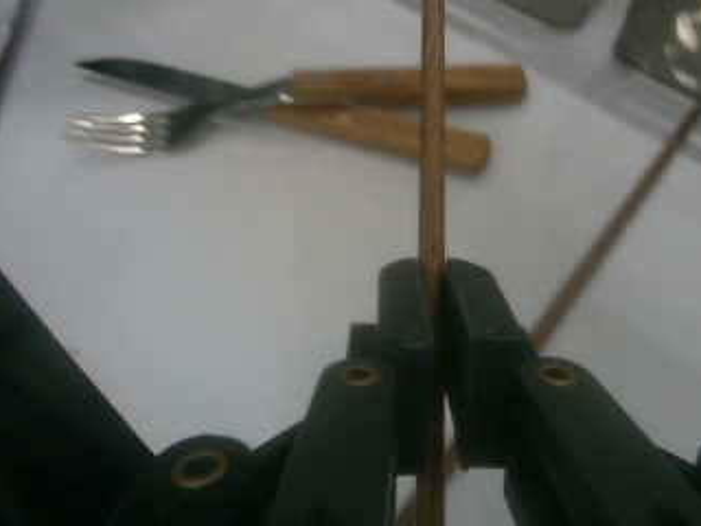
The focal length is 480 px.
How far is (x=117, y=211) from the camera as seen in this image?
21.5 cm

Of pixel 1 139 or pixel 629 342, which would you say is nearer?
pixel 629 342

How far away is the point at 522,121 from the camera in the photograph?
7.83 inches

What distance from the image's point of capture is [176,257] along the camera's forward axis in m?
0.201

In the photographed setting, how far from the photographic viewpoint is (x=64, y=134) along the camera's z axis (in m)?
0.225

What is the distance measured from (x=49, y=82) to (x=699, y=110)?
0.306m

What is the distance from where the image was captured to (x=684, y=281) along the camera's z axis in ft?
0.531

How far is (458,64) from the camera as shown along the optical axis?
21.6cm

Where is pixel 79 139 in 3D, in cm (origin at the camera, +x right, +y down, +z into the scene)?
(-12.3, -5.7, 22.7)

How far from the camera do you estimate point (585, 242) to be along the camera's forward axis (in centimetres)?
17.4

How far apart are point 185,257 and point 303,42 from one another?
0.120 m

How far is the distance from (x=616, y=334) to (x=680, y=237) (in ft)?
0.153

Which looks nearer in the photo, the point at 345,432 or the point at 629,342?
the point at 345,432

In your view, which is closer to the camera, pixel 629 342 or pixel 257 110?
pixel 629 342

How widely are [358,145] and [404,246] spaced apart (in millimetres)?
52

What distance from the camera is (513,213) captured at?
0.183 m

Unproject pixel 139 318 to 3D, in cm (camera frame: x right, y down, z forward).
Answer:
(-8.2, 2.2, 19.3)

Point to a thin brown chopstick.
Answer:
(430, 132)
